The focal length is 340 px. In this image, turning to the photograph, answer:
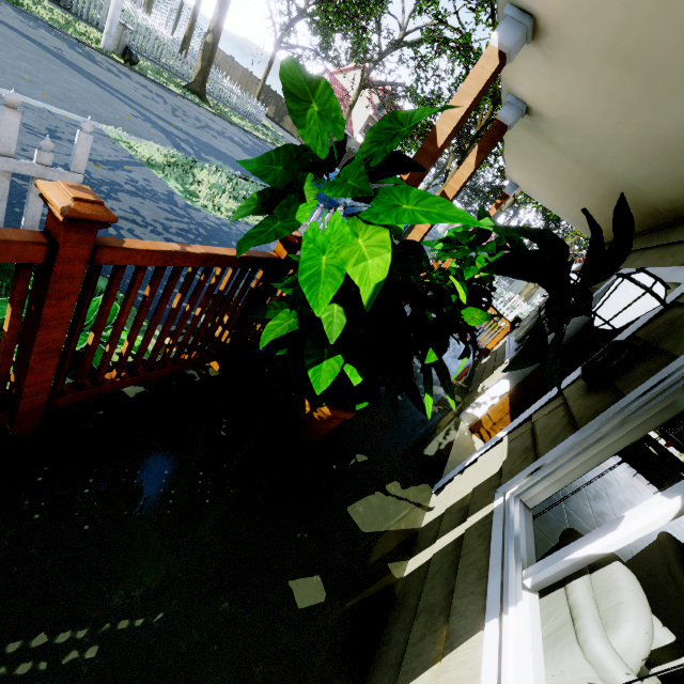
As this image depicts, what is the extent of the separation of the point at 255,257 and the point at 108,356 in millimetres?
813

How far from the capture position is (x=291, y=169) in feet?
4.21

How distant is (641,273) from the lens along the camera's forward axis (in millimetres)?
1707

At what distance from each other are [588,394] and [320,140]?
1867mm

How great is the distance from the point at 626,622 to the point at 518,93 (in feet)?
12.3

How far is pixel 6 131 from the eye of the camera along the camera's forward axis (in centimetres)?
210

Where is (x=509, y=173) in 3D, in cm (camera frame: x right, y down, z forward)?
(279, -281, 571)

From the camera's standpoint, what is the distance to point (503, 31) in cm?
214

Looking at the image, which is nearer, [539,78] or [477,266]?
[539,78]

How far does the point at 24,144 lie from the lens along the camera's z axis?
4078 mm

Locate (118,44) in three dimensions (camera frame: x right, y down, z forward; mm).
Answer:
(-7570, -10063, 11562)

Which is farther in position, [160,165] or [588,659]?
[160,165]

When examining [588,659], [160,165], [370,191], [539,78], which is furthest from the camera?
[160,165]

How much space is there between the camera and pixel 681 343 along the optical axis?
1515 millimetres

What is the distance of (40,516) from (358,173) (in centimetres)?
168

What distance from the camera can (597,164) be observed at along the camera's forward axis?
318 cm

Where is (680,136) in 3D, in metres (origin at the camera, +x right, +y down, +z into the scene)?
(2.07, -1.26, 2.10)

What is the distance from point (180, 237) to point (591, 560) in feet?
16.3

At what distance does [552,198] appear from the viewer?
17.2 ft

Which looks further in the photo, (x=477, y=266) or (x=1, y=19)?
(x=1, y=19)

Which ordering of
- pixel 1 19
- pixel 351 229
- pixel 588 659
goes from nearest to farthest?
pixel 351 229 < pixel 588 659 < pixel 1 19

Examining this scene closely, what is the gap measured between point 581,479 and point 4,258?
650 centimetres

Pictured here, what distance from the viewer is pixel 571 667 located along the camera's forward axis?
143 cm
